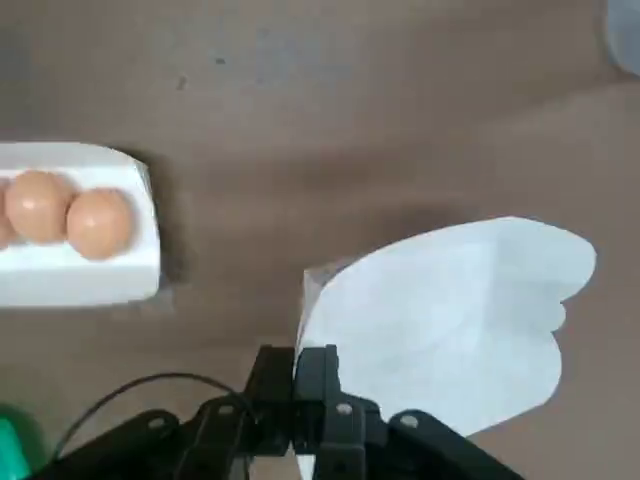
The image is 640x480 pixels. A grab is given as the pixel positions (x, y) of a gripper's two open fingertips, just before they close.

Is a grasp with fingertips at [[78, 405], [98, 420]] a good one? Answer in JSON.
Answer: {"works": true}

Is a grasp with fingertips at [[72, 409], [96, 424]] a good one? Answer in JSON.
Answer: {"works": true}

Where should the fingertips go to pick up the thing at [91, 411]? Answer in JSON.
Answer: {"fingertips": [[85, 396], [107, 413]]}

